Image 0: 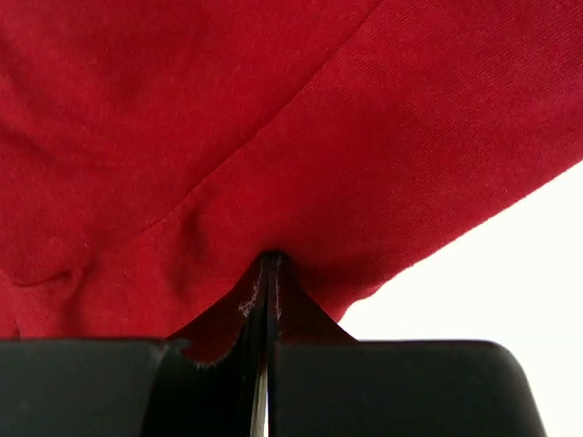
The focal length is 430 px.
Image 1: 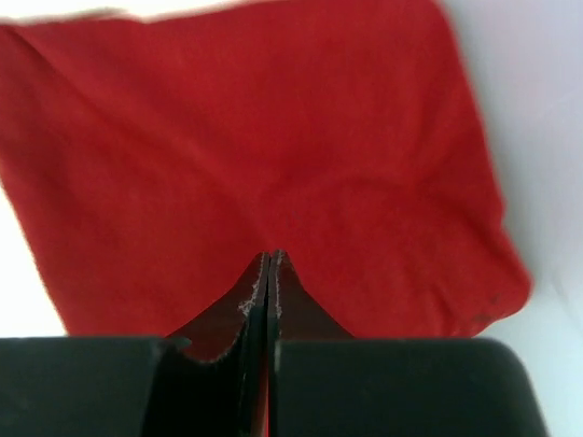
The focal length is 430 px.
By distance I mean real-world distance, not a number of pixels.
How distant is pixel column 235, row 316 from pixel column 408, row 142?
Approximately 17.1 cm
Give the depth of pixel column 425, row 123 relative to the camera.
Approximately 23.1 cm
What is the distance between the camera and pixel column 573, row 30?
Approximately 18.0 cm
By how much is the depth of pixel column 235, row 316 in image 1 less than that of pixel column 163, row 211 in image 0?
5.5 cm
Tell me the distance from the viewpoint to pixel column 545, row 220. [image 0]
Approximately 13.7 cm
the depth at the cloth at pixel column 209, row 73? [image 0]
Approximately 12.0 cm
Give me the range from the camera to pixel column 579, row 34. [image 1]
Approximately 17.9 cm
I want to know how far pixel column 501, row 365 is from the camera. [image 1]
Approximately 3.3 cm
